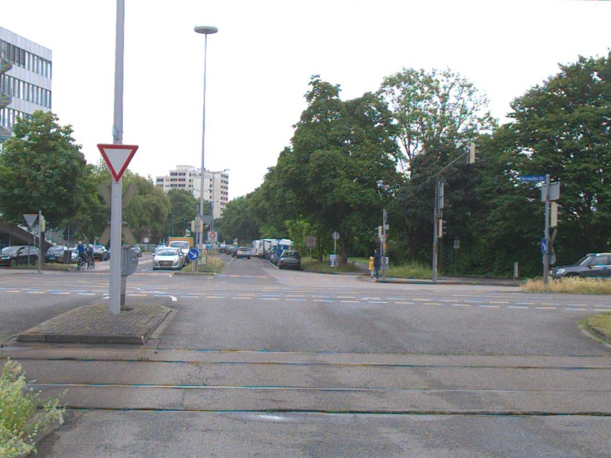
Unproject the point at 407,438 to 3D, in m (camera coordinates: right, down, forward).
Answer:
(0.82, 1.62, 7.07)

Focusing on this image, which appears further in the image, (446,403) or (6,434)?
(446,403)

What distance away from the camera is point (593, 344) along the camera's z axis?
1484 centimetres

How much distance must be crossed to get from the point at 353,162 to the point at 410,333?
50580mm

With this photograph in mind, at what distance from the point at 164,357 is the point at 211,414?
416 cm

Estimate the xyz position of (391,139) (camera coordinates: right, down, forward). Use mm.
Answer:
(6516, -6515, 67048)

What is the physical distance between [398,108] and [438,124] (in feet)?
11.6

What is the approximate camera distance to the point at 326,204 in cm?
6650

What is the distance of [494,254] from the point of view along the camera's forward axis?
61.4 metres

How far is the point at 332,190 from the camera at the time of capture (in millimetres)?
65219

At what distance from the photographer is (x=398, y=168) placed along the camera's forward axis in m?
76.6

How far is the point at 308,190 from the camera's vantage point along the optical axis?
67.1 m

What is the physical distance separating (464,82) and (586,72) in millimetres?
12923

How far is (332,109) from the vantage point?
67.4 m

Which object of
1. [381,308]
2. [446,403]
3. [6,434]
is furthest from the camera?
[381,308]

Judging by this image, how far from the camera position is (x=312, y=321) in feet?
55.9

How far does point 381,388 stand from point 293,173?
189 feet

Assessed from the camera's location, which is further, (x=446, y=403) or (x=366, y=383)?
(x=366, y=383)

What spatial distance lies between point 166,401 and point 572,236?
2141 inches

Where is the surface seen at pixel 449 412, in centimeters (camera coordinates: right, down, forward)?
(140, 170, 852)

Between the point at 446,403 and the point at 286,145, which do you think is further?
the point at 286,145

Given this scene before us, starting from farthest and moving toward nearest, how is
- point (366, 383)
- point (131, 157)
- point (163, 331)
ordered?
point (131, 157) > point (163, 331) > point (366, 383)

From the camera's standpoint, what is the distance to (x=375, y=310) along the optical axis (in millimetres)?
19265
